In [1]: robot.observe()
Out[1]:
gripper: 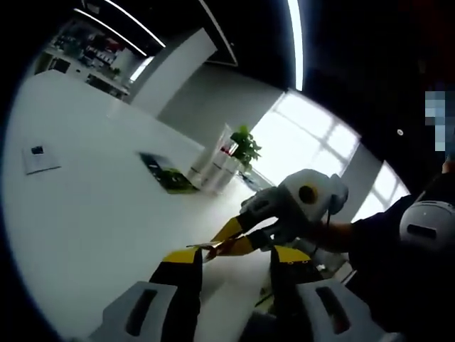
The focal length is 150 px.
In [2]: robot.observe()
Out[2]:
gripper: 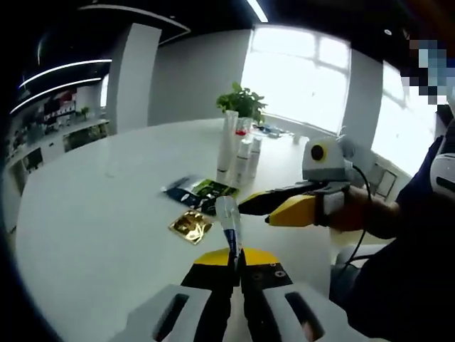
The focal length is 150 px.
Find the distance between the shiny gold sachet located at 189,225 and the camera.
Around 25.0cm
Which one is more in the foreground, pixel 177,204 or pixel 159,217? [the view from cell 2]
Pixel 159,217
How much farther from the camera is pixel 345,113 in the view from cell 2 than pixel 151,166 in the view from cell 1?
134.4cm
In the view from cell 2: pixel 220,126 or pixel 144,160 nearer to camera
Pixel 144,160
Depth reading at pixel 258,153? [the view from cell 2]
Around 41.3cm
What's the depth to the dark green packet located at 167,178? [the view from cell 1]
Around 31.3cm
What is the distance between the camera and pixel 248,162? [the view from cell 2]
Around 36.0cm
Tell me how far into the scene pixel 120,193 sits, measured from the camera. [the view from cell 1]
Around 16.3cm
